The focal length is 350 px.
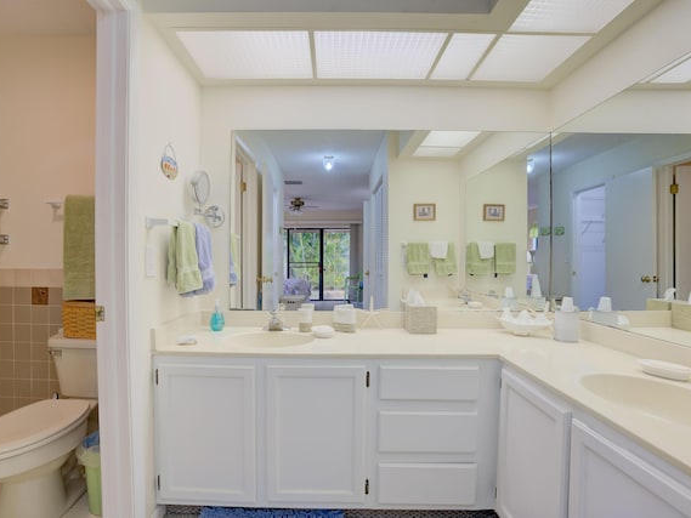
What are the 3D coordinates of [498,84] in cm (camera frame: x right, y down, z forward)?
(90, -103, 211)

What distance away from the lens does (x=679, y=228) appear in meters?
1.42

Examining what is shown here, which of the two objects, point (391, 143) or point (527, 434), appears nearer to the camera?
point (527, 434)

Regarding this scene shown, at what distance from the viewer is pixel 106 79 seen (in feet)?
4.46

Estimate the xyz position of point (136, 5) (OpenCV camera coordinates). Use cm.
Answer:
(-88, -107, 145)

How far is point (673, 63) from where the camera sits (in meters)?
1.46

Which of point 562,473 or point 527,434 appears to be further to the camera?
point 527,434

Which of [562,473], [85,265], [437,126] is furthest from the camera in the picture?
[437,126]

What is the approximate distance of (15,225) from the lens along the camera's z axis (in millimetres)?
2050

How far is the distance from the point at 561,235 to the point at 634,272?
0.46m

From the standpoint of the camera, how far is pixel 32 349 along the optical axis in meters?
2.04

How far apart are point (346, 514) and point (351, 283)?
49.5 inches

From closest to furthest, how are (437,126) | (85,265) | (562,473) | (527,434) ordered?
1. (562,473)
2. (527,434)
3. (85,265)
4. (437,126)

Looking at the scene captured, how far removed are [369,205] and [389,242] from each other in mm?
315

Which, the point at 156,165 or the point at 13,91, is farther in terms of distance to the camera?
the point at 13,91

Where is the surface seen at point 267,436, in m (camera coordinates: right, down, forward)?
(-0.36, 0.81, 1.60)

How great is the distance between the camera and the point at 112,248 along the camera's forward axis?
53.9 inches

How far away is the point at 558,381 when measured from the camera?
1.26 meters

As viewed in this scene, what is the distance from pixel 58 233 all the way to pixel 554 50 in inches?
115

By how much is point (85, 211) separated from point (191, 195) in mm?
516

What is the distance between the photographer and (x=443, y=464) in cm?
162

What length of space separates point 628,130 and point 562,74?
0.57 metres

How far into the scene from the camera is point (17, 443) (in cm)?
142
